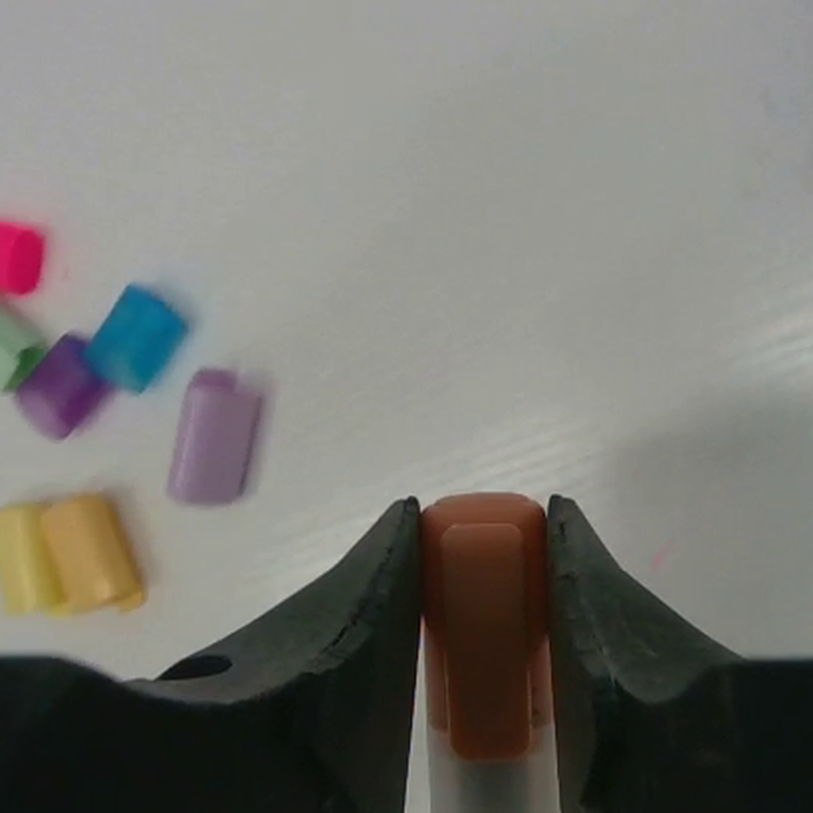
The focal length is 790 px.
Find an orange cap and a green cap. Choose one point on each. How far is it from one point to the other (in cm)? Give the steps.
Orange cap: at (482, 542), depth ≈ 13.3 cm
Green cap: at (2, 344), depth ≈ 28.0 cm
Gap in the image plane ≈ 18.6 cm
Depth gap = 28.0 − 13.3 = 14.7 cm
Distance = √(gap in the image plane² + depth gap²) = √(18.6² + 14.7²) = 23.7 cm
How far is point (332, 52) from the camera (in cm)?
25.3
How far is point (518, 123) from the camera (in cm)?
23.5
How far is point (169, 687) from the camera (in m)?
0.07
